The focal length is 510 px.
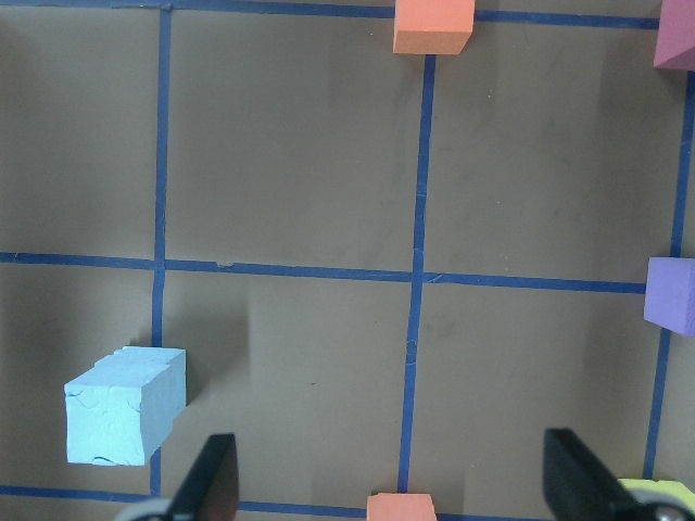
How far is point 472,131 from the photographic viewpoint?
0.456m

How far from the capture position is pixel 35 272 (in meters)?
0.480

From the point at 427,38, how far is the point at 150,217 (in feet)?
0.960

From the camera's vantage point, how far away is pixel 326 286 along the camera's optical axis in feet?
1.551

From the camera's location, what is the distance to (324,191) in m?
0.465

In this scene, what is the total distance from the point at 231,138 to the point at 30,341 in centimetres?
27.8

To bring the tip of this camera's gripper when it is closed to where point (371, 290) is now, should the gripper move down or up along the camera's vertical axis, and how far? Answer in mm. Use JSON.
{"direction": "up", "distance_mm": 30}

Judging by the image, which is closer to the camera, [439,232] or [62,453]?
[439,232]

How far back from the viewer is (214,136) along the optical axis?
46.2cm

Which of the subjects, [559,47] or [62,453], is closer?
[559,47]

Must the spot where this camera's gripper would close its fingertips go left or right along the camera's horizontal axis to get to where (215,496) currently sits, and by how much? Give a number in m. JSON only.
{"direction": "left", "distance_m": 0.044}

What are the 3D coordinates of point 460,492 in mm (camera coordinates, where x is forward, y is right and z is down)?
(489, 108, 225)

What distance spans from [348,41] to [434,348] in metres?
0.292

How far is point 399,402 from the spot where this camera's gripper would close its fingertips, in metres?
0.333

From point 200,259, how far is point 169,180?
7.8cm

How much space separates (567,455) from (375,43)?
40.4 centimetres

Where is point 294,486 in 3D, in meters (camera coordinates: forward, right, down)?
(0.493, -0.054, 0.221)

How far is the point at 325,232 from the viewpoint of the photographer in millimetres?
468

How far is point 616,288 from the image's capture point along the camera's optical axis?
466 millimetres

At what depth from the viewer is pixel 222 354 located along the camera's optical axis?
0.482m

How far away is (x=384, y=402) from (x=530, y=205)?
228mm

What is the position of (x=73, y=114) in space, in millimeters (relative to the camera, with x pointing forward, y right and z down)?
(464, -255, -135)

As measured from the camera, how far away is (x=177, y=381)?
1.508 ft

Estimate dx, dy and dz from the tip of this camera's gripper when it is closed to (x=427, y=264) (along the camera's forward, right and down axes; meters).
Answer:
(0.308, 0.060, -0.054)

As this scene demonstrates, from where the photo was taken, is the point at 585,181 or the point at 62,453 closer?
the point at 585,181
